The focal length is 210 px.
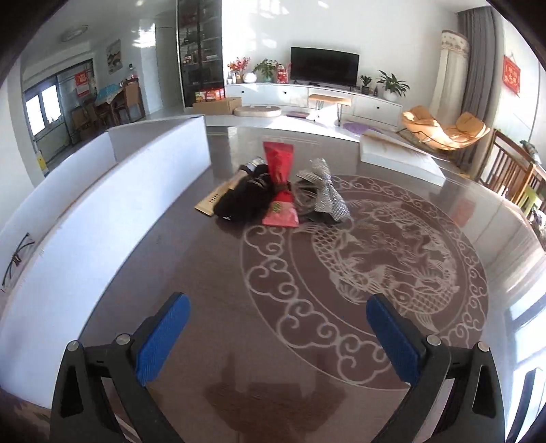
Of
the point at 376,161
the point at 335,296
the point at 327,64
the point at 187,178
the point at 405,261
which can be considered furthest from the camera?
the point at 327,64

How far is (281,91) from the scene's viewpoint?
233.8 centimetres

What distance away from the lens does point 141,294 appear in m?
0.183

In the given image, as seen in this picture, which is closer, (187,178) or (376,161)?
(187,178)

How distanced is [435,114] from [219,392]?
3.063 meters

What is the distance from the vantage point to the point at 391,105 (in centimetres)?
200.0

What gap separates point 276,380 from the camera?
0.136 meters

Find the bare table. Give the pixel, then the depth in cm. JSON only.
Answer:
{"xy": [212, 273], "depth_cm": 20.6}

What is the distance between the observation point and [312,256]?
0.224 m

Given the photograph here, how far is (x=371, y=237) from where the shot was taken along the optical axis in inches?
9.63

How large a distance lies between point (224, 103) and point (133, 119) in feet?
7.508

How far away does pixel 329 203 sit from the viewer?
235 millimetres

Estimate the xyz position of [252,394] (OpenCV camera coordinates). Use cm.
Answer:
(-1.9, 12.4, 12.7)

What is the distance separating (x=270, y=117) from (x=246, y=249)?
8.265 ft

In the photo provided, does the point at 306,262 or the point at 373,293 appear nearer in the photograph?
the point at 373,293

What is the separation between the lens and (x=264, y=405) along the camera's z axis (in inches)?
4.76

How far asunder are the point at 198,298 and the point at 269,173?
17.7 cm

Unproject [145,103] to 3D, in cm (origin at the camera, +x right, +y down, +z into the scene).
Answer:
(-270.0, -268.9, 307.9)
